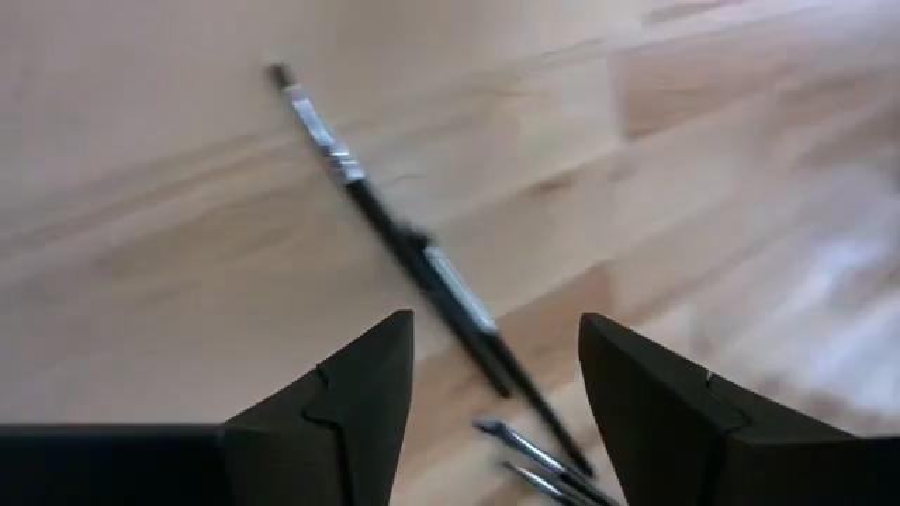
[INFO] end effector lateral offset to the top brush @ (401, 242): Left: 2.7 centimetres.
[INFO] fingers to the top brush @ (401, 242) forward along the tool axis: 4.7 centimetres.
